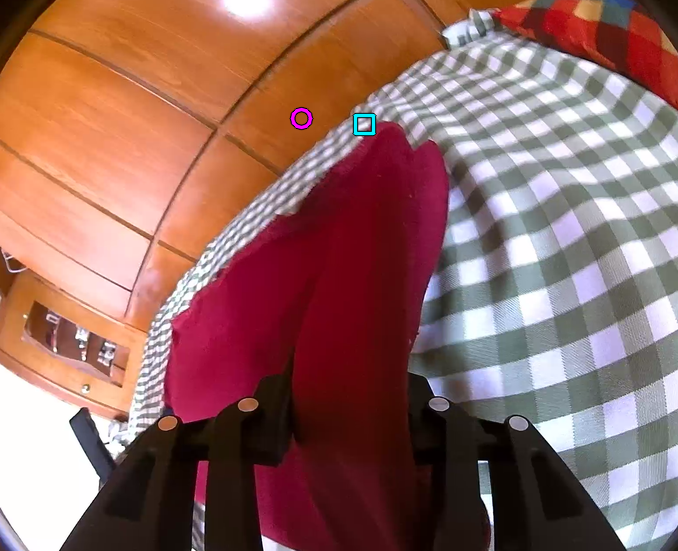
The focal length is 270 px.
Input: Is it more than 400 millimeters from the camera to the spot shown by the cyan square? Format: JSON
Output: {"value": false}
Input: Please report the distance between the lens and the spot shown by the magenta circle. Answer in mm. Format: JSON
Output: {"value_mm": 373}
